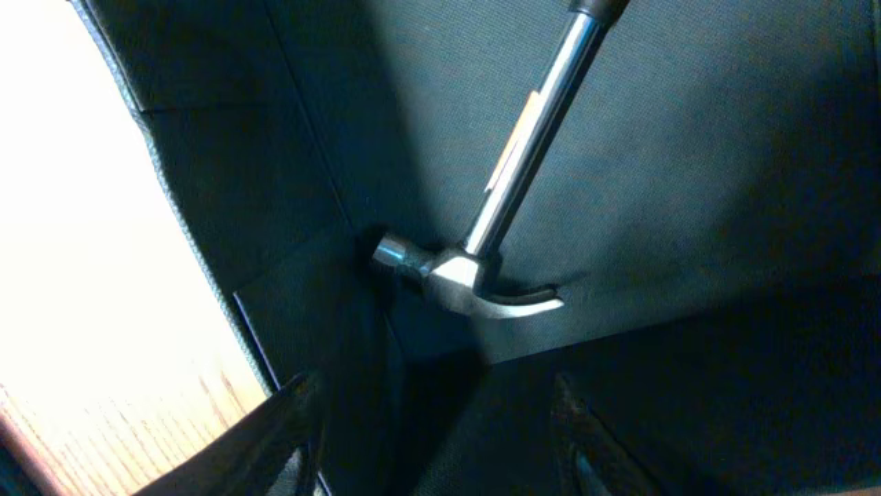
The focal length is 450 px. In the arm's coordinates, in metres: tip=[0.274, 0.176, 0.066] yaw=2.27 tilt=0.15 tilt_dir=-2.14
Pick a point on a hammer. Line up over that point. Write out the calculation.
Hammer: pixel (454, 273)
Where the gripper would land: (446, 285)
Offset right in the image ~ 0.003 m
Offset up in the image ~ 0.005 m
Image right, in the arm's axes = (cos(yaw), sin(yaw)) = (cos(2.27), sin(2.27)) = (-0.644, 0.765)
Image up, in the arm's axes = (-sin(yaw), cos(yaw)) = (-0.765, -0.644)
Move = offset right * image right + offset up * image up = 0.003 * (-0.644, 0.765) + 0.005 * (-0.765, -0.644) = (-0.006, -0.001) m
Goal = tip + move = (0.274, 0.176) + (-0.006, -0.001) = (0.268, 0.175) m
Length of the move = sqrt((-0.006)**2 + (-0.001)**2) = 0.006 m
Lined up before moving (within 0.02 m)? 0.006 < 0.02, so yes
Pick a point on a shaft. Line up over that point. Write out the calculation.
Shaft: pixel (545, 109)
Where the gripper would land: (446, 285)
Offset right in the image ~ 0.032 m
Offset up in the image ~ 0.062 m
Image right, in the arm's axes = (cos(yaw), sin(yaw)) = (cos(2.27), sin(2.27)) = (-0.644, 0.765)
Image up, in the arm's axes = (-sin(yaw), cos(yaw)) = (-0.765, -0.644)
Move = offset right * image right + offset up * image up = 0.032 * (-0.644, 0.765) + 0.062 * (-0.765, -0.644) = (-0.068, -0.015) m
Goal = tip + move = (0.274, 0.176) + (-0.068, -0.015) = (0.206, 0.161) m
Length of the move = sqrt((-0.068)**2 + (-0.015)**2) = 0.070 m
Lined up before moving (within 0.02 m)? 0.070 >= 0.02, so no
